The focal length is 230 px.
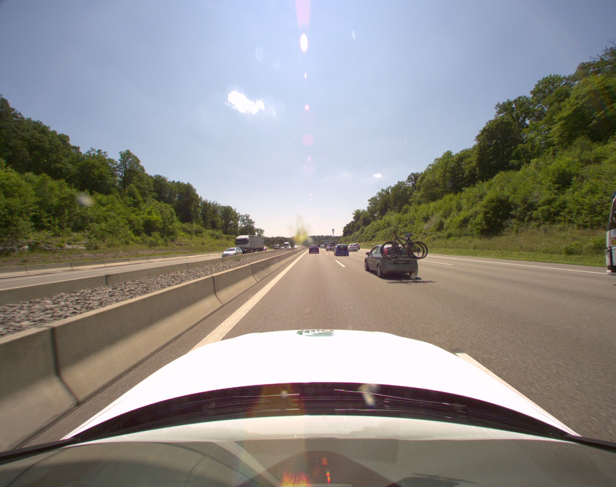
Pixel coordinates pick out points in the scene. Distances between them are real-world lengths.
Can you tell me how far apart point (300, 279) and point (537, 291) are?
7.93 meters

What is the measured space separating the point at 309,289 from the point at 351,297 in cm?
164

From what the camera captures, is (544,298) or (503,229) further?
(503,229)

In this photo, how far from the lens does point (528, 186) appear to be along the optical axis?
1025 inches

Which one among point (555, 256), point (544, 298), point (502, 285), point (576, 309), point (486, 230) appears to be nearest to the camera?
point (576, 309)

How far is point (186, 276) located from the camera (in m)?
7.00

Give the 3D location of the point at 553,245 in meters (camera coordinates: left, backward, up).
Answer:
(-19.93, -19.04, -0.29)

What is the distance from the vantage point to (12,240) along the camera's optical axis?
980 inches

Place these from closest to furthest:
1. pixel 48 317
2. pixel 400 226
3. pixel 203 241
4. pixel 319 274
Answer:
pixel 48 317
pixel 319 274
pixel 400 226
pixel 203 241

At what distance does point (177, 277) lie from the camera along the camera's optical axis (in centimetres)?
696

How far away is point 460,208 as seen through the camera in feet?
132

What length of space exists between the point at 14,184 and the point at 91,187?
31.0m

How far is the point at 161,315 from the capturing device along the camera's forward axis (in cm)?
370

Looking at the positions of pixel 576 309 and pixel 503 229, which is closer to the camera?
pixel 576 309

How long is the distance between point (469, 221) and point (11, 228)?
5573 cm

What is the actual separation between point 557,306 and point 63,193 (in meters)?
49.8

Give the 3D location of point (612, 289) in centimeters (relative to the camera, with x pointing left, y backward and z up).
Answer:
(-903, -692, -140)

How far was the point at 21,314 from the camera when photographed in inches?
130

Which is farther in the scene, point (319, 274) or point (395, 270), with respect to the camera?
point (319, 274)

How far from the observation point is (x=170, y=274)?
25.3 ft

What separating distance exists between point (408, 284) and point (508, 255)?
67.2 feet

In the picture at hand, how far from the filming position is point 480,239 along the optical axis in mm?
28583

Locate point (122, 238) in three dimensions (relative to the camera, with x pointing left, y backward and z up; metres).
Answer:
(31.94, -38.74, 0.58)
